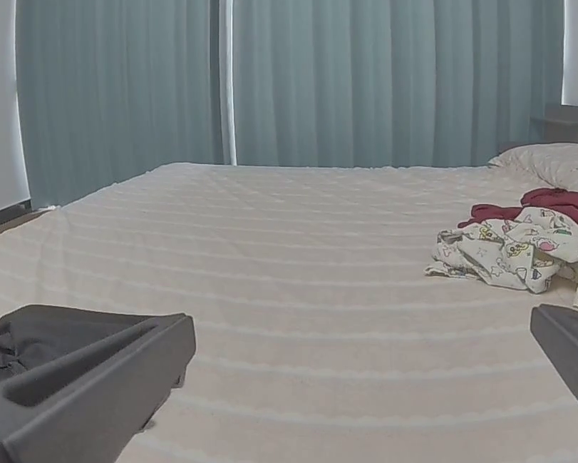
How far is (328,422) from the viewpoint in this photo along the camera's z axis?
0.419 meters

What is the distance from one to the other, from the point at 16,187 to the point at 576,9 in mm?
3532

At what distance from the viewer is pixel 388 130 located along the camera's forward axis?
5.802 ft

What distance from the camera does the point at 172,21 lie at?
1.772m

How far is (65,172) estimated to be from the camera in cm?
229.9

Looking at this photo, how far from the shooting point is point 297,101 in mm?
1803

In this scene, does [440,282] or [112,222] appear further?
[112,222]

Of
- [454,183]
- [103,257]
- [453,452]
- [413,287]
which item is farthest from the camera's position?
[454,183]

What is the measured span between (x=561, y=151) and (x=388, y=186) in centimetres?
72.3

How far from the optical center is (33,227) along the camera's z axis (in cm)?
99.1

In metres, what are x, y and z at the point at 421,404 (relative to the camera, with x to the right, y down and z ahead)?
(0.150, 0.216, 0.425)

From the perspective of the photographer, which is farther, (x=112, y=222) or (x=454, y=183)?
(x=454, y=183)

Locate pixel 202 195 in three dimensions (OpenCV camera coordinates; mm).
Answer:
(-295, -114, 1267)

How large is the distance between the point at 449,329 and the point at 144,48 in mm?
2054

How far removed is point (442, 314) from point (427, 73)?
4.766 ft

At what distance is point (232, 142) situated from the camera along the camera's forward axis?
195.2cm

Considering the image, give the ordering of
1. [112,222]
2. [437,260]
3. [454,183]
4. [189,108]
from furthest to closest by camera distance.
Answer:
[189,108], [454,183], [112,222], [437,260]

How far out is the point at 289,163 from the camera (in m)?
1.935

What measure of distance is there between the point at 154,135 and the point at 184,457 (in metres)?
1.952

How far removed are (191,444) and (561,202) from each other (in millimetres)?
805

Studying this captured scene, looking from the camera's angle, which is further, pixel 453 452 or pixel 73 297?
pixel 73 297

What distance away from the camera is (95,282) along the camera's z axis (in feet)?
2.398

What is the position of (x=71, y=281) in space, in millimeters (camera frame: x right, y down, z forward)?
(-441, 117, 728)
